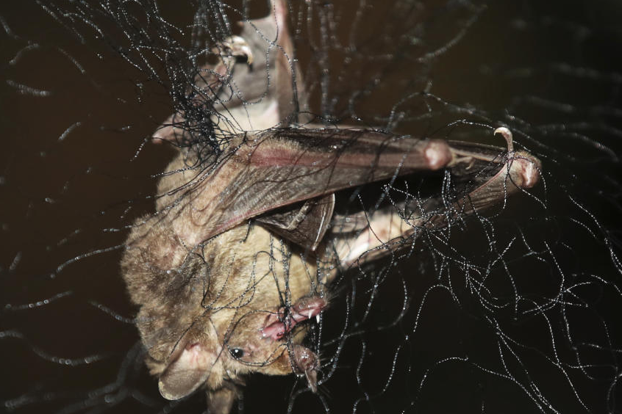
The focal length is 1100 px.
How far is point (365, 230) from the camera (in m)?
0.208
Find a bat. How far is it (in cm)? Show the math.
Location: (278, 216)
Edges: (146, 349), (506, 129)
Size in pixels = sqrt((506 - 146)^2 + (349 - 129)^2) = 422 px
Real size ≈ 7.2 cm
Depth = focal length * real size / size in pixels = 1100 * 7.2 / 422 = 18.8 cm
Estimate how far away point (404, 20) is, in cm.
21.5
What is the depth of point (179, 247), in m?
0.185
